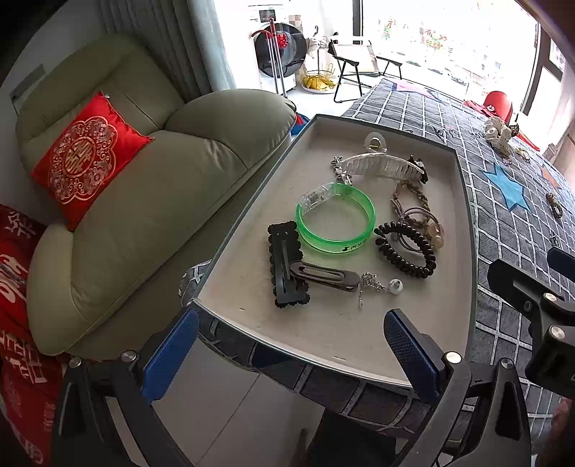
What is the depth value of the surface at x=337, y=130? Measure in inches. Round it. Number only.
11

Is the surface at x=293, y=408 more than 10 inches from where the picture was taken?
Yep

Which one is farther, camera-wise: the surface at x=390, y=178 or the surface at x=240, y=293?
surface at x=390, y=178

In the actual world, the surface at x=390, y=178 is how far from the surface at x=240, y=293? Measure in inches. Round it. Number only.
8

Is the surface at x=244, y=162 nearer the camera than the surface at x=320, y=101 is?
Yep

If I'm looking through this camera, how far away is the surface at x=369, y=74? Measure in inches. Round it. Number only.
50

